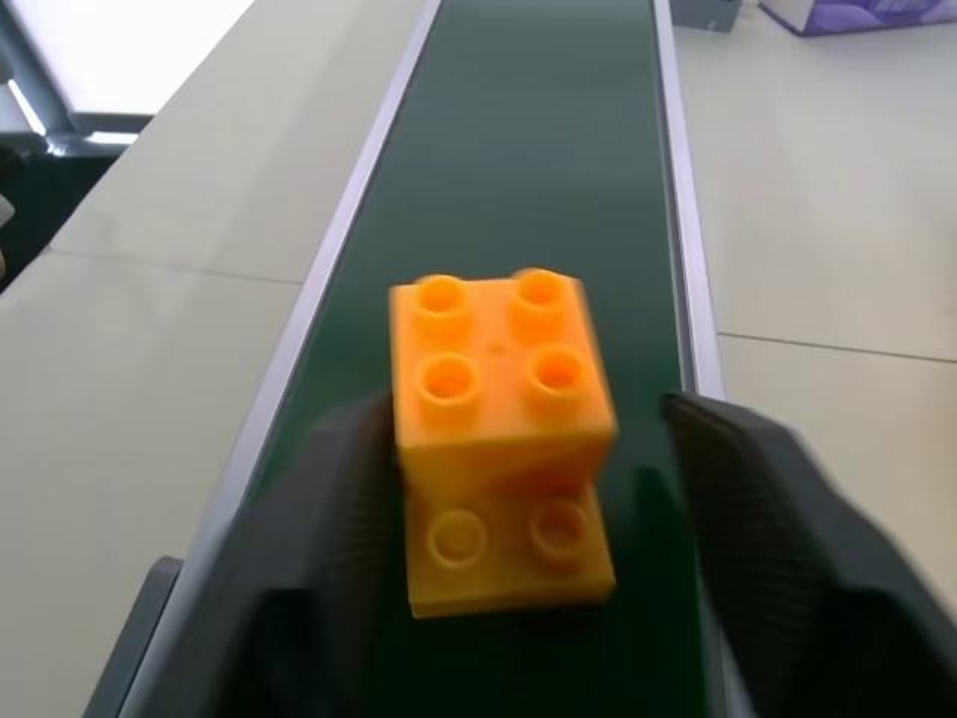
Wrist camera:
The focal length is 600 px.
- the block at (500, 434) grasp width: 3 centimetres
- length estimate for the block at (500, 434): 5 centimetres
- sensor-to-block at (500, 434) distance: 8 centimetres
